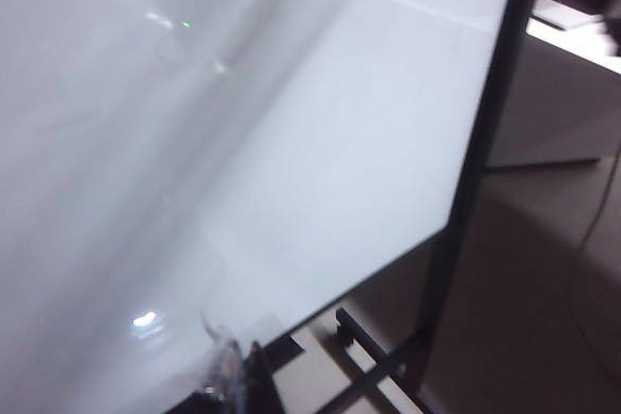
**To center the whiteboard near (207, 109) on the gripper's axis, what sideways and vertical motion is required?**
left 2.2 in and down 2.5 in

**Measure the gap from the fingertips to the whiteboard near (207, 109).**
11.6 in

